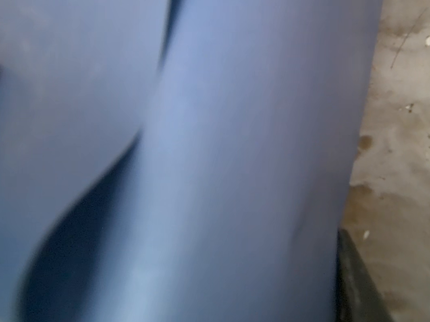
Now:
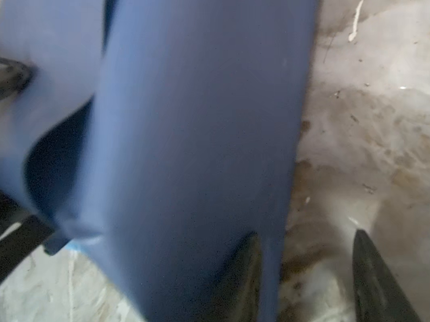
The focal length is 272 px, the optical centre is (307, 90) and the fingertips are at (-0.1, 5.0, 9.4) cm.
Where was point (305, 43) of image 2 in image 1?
[369, 45]
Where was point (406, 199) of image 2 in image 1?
out of view
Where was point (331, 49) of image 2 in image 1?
[401, 52]
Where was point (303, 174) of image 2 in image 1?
[360, 201]
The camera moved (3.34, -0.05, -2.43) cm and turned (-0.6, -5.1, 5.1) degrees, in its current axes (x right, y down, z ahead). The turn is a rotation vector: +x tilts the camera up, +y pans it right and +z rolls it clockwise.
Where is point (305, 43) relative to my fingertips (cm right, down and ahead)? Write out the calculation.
Same point in image 1: (369, 45)
Lens distortion: small
Corrected for the turn = (369, 45) rotated by (0.6, 5.1, -5.1) degrees = (391, 34)
Shift in x = 391 - 305 = 86 px
Pixels from centre = 391 - 307 = 84 px
Depth = (focal length × move right - pixels from centre × move ahead) / shift = (272 × 3.34 - 84 × (-2.43)) / 86 = (908.48 - (-204.12)) / 86 = 1112.6 / 86 = 12.9 cm
Right of the camera = (x - centre x) × depth / focal length = (305 - 307) × 12.9 / 272 = -0.1 cm
Down from the camera = (y - centre y) × depth / focal length = (43 - 90) × 12.9 / 272 = -2.2 cm
Offset = (right, down, depth) - fingertips = (-0.1, -2.2, 12.9) - (-0.1, 5.0, 9.4) = (0.0, -7.2, 3.5) cm
Between the fingers? no
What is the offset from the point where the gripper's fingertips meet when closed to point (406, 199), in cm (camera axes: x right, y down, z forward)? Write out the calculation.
Same point in image 1: out of view, so can't triangulate
Depth by eye ≈ 10.0 cm
Right of the camera ≈ 3.6 cm
Down from the camera ≈ 3.8 cm
Offset = (right, down, depth) - fingertips = (3.6, 3.8, 10.0) - (-0.1, 5.0, 9.4) = (3.7, -1.2, 0.6) cm
Between the fingers? maybe
